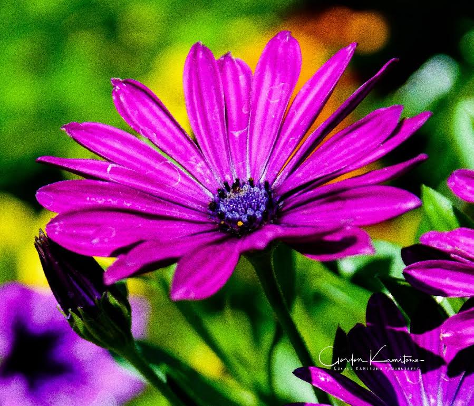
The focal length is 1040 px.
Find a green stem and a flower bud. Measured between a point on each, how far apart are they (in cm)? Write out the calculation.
Green stem: at (282, 311), depth ≈ 15.9 cm
Flower bud: at (86, 296), depth ≈ 16.4 cm
Difference in the image plane ≈ 3.1 cm
Depth difference = 16.4 - 15.9 = 0.5 cm
Distance = √(difference in the image plane² + depth difference²) = √(3.1² + 0.5²) = 3.1 cm
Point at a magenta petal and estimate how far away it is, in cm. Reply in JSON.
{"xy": [109, 200], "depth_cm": 16.1}
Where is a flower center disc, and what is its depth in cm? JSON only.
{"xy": [243, 206], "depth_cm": 18.2}
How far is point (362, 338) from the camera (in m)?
0.156
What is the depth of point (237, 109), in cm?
18.4
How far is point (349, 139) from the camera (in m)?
0.167
